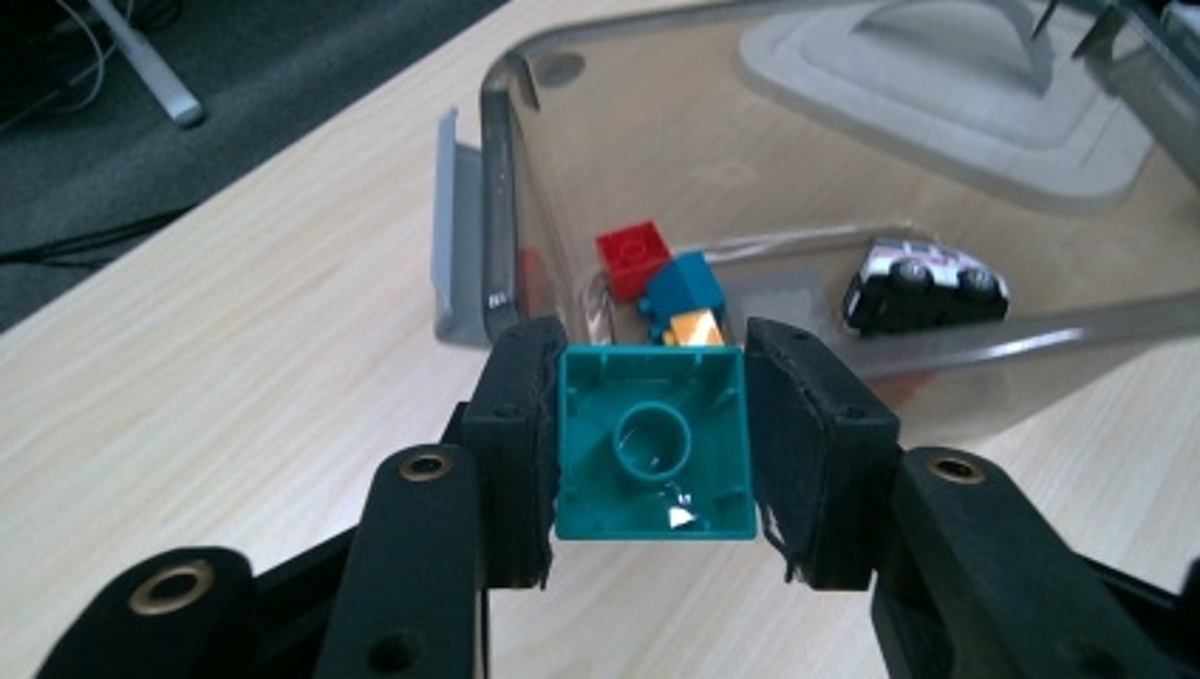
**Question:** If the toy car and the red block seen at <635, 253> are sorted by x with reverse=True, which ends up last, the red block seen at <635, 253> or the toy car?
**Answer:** the red block

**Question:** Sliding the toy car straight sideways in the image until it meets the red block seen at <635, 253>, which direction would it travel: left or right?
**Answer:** left

